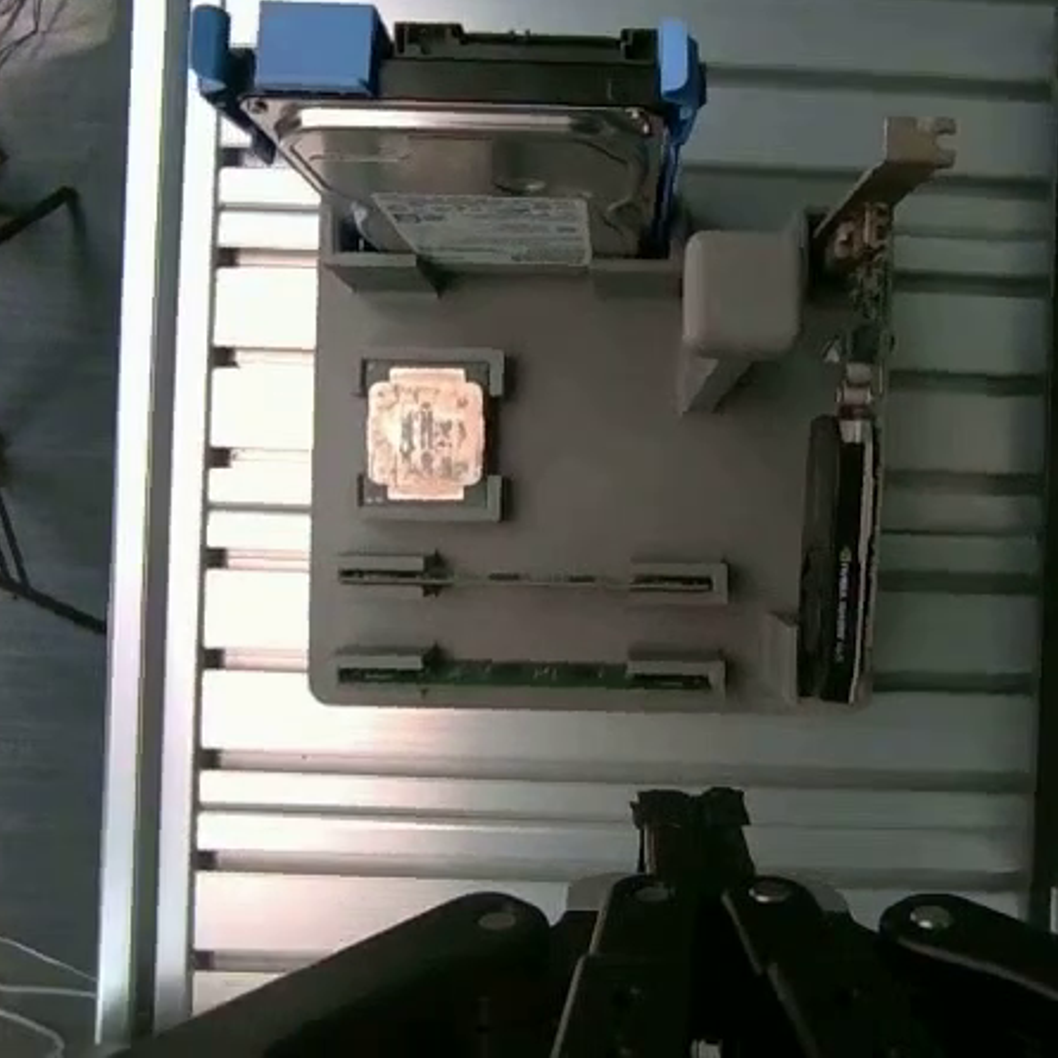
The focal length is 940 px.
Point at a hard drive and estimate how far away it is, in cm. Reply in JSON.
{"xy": [467, 148], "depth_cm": 23.3}
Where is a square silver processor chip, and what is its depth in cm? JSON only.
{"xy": [424, 429], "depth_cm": 34.9}
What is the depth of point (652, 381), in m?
0.364
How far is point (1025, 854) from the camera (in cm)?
36.9
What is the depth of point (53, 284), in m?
1.198
